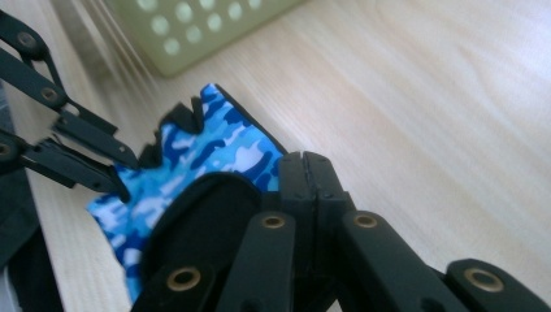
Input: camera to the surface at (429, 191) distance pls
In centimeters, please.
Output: about 14.2 centimeters
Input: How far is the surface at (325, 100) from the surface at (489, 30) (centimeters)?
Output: about 11.9 centimeters
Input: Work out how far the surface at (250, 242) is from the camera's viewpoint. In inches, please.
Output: about 2.4 inches
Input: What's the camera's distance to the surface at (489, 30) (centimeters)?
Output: about 18.2 centimeters
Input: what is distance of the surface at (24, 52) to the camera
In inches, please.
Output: about 4.4 inches
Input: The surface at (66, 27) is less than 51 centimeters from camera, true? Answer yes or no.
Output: yes
